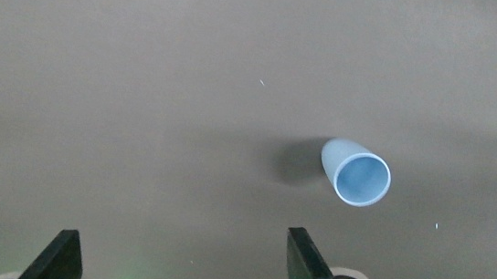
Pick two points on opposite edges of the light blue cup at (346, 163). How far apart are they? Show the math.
Real span ~ 11.4 cm
Edges: (326, 143), (381, 198)
Span in the image = sqrt((381 - 326)**2 + (198 - 143)**2) = 78 px
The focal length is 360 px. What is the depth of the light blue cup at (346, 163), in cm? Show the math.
Distance from the camera = focal length * real span / span in the image = 360 * 11.4 / 78 = 52.6 cm
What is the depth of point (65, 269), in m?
0.136
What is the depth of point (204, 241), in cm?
63.1
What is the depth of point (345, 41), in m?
0.542
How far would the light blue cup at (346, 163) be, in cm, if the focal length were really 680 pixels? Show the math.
Distance from the camera = focal length * real span / span in the image = 680 * 11.4 / 78 = 99.4 cm
